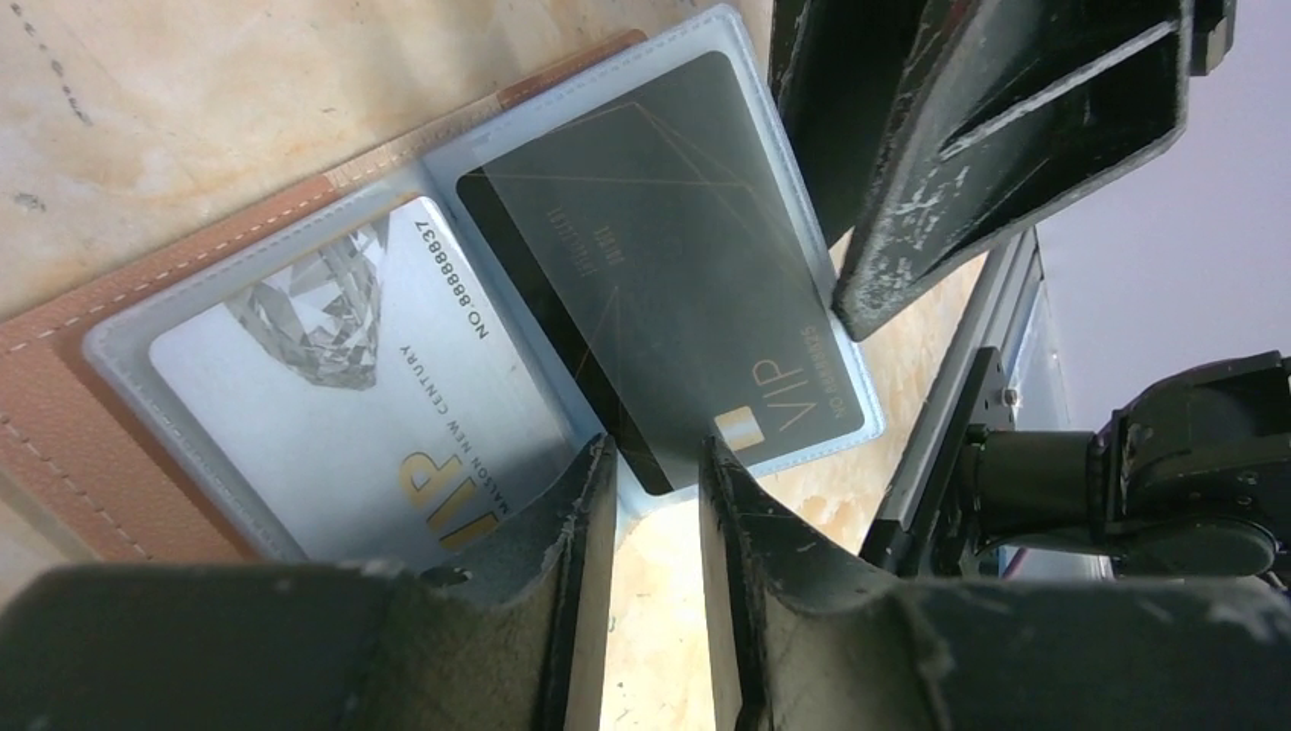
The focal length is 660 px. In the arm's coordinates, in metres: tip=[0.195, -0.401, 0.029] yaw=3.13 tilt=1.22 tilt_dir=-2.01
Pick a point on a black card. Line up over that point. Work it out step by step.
Black card: pixel (629, 213)
Going straight down, the gripper lands at: (656, 451)
Gap right in the image: about -0.026 m
Gap up in the image: about 0.045 m
Image right, in the arm's axes = (cos(yaw), sin(yaw)) = (cos(3.13), sin(3.13)) = (-1.000, 0.012)
Image up, in the arm's axes = (-sin(yaw), cos(yaw)) = (-0.012, -1.000)
Move = gap right * image right + gap up * image up = -0.026 * (-1.000, 0.012) + 0.045 * (-0.012, -1.000) = (0.025, -0.045) m
New position = tip + move = (0.195, -0.401) + (0.025, -0.045) = (0.220, -0.446) m
Length of the move = sqrt(0.025^2 + (-0.045)^2) = 0.051 m
Lined up before the move (within 0.02 m)? 0.051 >= 0.02, so no
